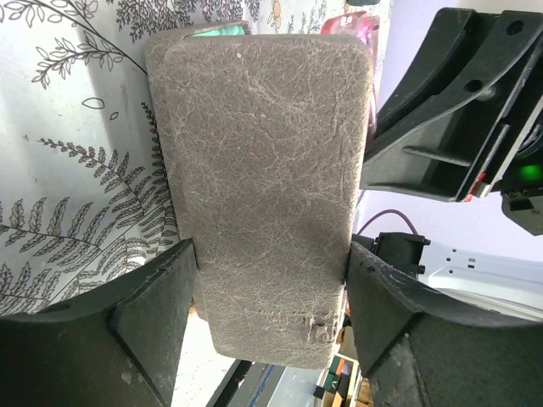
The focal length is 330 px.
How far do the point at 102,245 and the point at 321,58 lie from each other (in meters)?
0.108

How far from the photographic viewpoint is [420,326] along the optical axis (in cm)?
7.2

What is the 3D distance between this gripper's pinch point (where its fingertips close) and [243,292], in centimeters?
2.3

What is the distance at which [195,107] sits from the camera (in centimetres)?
10.9

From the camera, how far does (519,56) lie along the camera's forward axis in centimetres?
15.9

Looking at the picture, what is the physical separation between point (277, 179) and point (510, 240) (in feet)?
2.600

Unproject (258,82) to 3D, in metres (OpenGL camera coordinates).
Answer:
(-0.004, 0.039, -0.103)

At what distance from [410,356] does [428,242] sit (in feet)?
1.566

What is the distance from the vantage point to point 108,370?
7.1cm

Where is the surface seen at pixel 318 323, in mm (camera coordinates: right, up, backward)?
(21, -54, -152)

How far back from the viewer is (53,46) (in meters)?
0.099

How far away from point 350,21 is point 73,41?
0.108 metres

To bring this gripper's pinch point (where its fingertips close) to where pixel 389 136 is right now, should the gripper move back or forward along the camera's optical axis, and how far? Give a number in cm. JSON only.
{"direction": "forward", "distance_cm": 1.9}

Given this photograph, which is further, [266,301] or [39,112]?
[266,301]

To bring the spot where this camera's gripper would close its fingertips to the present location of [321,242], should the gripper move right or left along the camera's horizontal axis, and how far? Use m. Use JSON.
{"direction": "right", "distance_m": 0.021}

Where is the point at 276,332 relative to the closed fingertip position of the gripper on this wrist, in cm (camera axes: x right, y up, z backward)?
(0.4, -4.2, -1.0)

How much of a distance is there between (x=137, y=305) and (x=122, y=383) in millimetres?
18

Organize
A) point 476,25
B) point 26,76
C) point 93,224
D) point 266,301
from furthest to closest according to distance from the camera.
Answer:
point 476,25 > point 266,301 > point 93,224 > point 26,76

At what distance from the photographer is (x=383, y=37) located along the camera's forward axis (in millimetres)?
609

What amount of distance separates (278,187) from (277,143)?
17 mm

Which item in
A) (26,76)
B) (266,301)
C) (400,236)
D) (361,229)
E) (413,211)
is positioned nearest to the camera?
(26,76)

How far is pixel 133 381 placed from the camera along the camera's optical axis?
0.274ft

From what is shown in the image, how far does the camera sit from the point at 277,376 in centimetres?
42.8

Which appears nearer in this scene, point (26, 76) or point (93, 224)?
point (26, 76)

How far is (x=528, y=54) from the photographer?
16.4 cm

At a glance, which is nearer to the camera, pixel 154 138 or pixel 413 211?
pixel 154 138

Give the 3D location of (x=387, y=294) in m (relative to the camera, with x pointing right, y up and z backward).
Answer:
(0.032, -0.025, -0.093)
